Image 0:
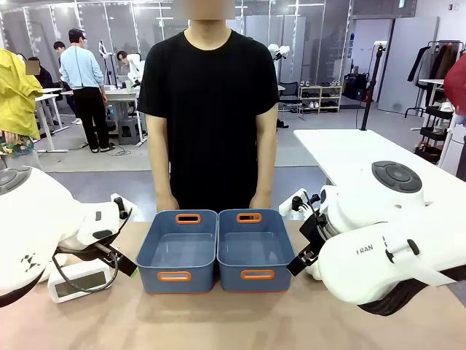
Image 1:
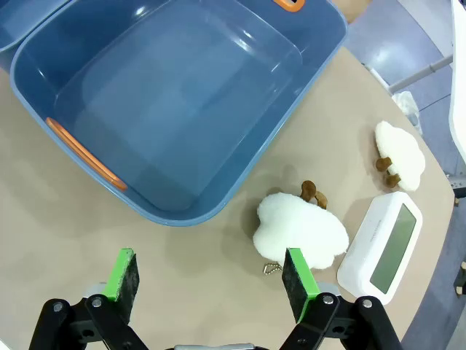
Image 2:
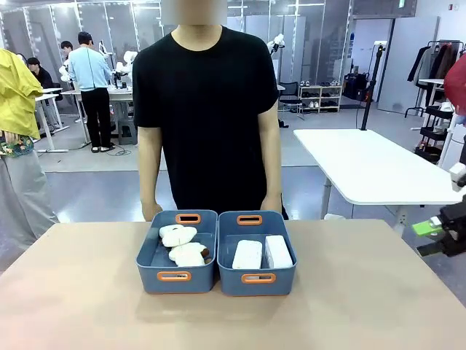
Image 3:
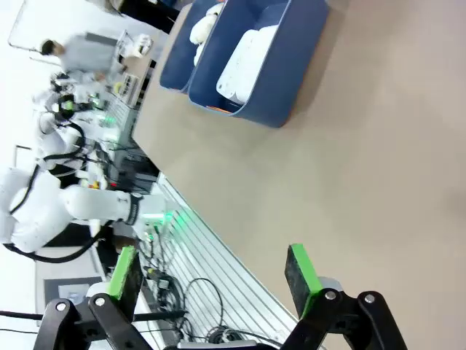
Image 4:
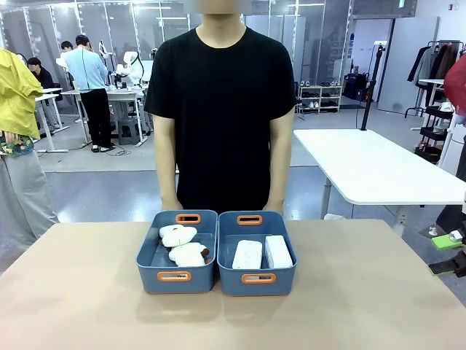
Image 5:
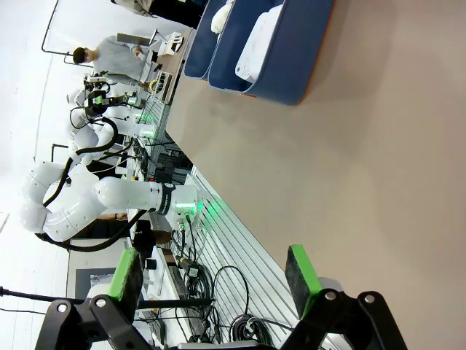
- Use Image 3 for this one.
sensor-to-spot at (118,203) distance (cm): 93.2
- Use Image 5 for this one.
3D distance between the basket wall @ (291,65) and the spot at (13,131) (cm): 407.4
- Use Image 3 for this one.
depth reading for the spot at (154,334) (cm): 89.5
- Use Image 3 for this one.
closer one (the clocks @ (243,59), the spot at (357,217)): spot at (357,217)
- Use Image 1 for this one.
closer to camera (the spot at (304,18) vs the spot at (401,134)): spot at (304,18)
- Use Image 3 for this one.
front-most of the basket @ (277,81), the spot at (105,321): spot at (105,321)
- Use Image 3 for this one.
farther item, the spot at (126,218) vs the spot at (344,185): spot at (126,218)
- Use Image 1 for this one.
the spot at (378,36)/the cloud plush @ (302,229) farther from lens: spot at (378,36)
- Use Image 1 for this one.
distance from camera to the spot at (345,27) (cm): 21.9
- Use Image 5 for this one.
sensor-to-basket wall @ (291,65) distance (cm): 36.0
